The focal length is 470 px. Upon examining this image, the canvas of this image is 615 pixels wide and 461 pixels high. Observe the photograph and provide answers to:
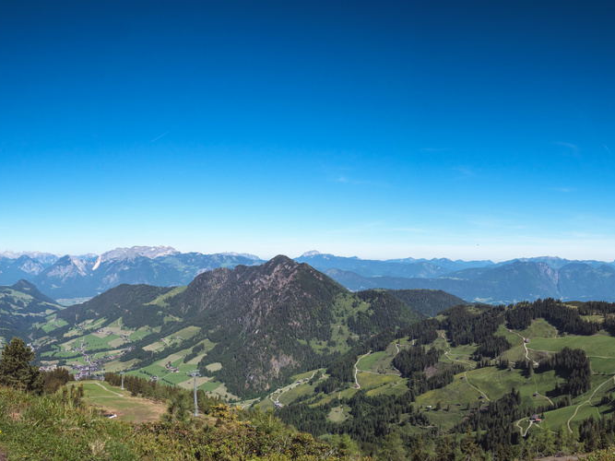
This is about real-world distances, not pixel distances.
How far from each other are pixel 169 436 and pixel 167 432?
2.67 ft

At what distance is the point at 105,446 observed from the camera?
852cm

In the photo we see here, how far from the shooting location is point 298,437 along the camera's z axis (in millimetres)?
16838

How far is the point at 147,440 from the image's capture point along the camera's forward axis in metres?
10.8

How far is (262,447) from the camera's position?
1479 centimetres

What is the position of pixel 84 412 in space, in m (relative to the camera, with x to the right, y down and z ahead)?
(-5.33, 4.28, 10.38)

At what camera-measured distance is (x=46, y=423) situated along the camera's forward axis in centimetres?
894

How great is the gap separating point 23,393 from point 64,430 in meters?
3.28

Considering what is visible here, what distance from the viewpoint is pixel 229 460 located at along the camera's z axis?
39.1 feet

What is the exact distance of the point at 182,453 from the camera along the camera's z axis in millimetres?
10621

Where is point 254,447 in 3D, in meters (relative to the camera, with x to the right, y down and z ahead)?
(-1.83, 6.87, 14.83)

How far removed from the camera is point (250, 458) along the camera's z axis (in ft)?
41.1

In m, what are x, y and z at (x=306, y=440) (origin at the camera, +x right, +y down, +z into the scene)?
(-0.25, 7.49, 17.04)

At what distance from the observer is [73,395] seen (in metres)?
12.6

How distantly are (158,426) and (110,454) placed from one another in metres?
6.74
